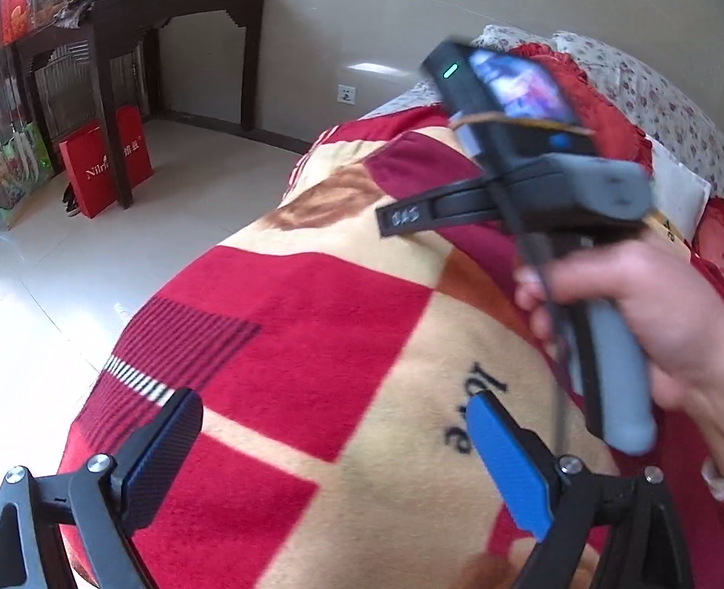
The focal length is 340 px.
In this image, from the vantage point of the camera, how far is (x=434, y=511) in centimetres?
12.6

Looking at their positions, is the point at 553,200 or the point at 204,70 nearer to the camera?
the point at 553,200

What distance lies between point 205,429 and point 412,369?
0.349 ft

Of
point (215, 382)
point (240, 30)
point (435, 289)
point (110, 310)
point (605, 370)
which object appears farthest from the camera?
point (240, 30)

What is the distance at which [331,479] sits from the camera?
12.4 cm

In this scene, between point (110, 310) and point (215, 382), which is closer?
point (215, 382)

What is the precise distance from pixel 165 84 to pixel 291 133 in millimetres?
943

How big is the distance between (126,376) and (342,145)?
0.391 meters

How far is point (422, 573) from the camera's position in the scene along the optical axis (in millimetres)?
106

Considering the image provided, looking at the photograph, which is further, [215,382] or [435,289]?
[435,289]

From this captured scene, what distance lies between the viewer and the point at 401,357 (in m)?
0.175

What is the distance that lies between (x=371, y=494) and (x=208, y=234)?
1024 millimetres

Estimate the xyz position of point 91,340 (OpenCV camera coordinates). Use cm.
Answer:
(-69.7, 11.9, 66.4)

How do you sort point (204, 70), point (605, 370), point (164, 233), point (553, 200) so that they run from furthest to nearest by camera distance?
point (204, 70)
point (164, 233)
point (605, 370)
point (553, 200)

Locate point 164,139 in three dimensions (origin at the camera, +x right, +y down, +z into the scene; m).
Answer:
(-0.972, -0.785, 1.357)

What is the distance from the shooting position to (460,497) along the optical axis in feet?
0.438

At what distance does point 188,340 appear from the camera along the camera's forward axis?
18.1cm

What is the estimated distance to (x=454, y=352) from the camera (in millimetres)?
182

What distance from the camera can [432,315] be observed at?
0.644 ft

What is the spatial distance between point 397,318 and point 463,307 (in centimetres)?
4.4

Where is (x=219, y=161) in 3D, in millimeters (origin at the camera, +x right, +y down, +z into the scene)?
(-598, -570, 1268)

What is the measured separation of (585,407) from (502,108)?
145mm

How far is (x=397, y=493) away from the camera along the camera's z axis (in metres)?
0.127
